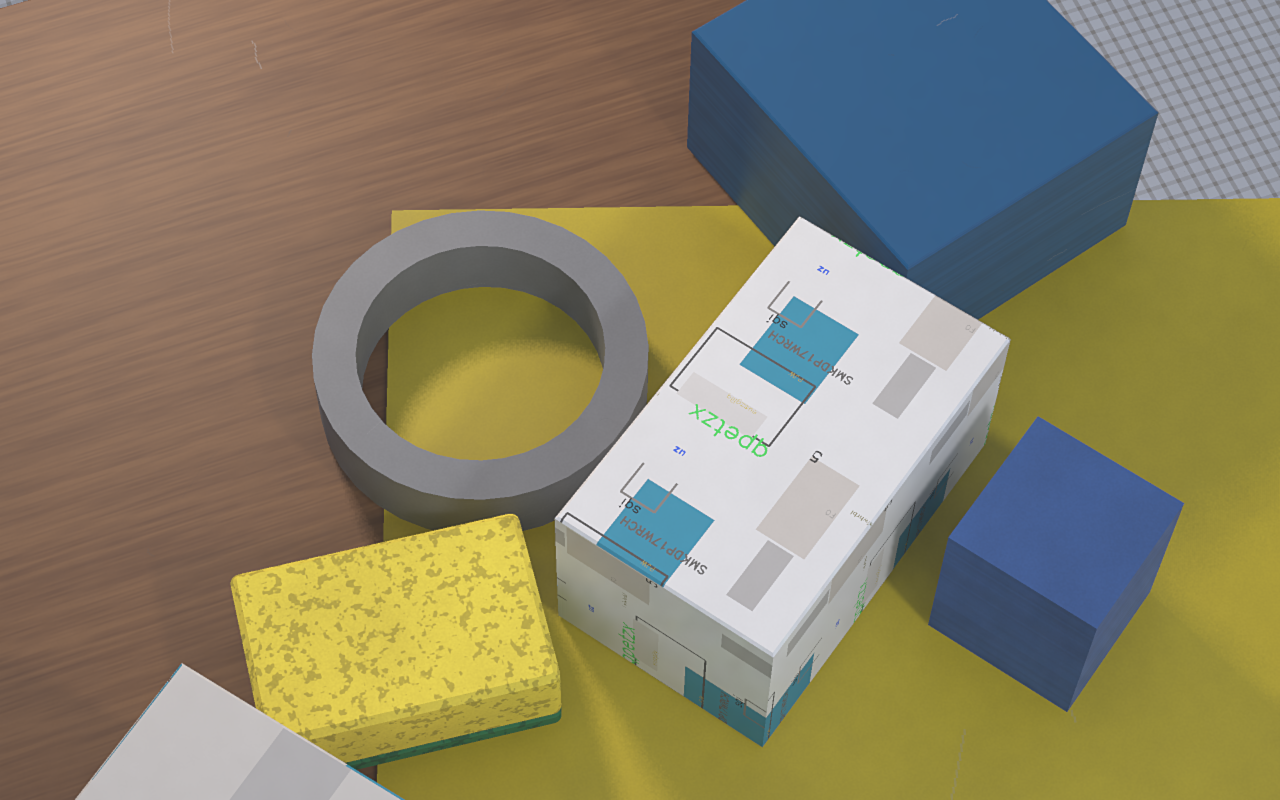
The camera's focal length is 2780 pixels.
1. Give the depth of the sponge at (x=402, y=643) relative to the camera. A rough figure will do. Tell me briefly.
About 79 cm.
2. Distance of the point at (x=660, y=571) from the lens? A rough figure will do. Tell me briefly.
Depth: 76 cm.
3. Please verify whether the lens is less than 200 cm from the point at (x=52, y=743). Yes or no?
yes
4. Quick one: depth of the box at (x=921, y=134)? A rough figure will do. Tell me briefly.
84 cm from the camera.
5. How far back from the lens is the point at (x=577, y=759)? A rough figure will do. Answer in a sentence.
It's 81 cm away.
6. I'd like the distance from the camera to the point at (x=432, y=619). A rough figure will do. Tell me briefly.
Roughly 79 cm from the viewpoint.
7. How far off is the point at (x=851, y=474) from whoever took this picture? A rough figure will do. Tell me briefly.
78 cm or so.
